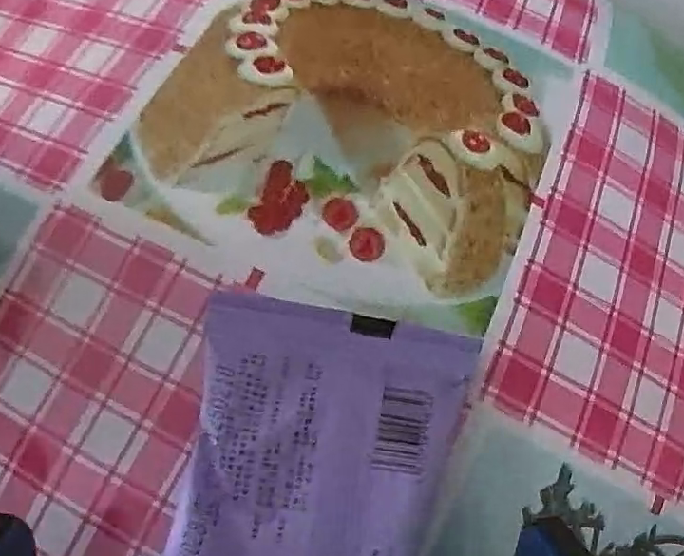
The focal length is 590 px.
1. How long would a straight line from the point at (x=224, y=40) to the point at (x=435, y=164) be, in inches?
I'd say 3.0in.
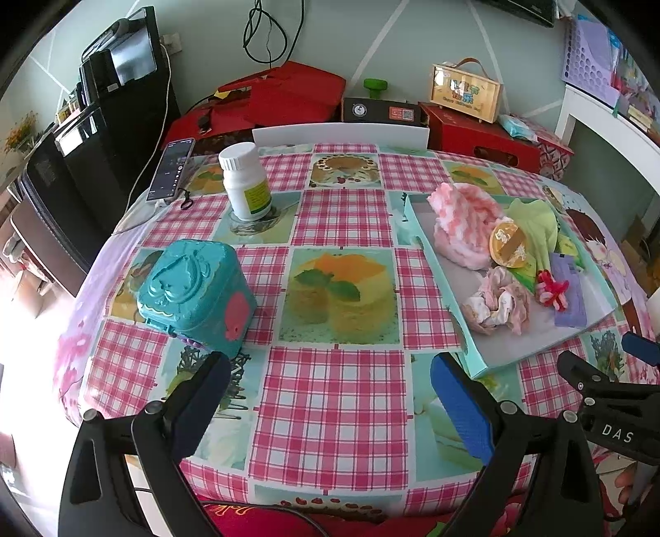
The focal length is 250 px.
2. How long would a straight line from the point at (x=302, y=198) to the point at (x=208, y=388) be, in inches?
I'd say 12.8in.
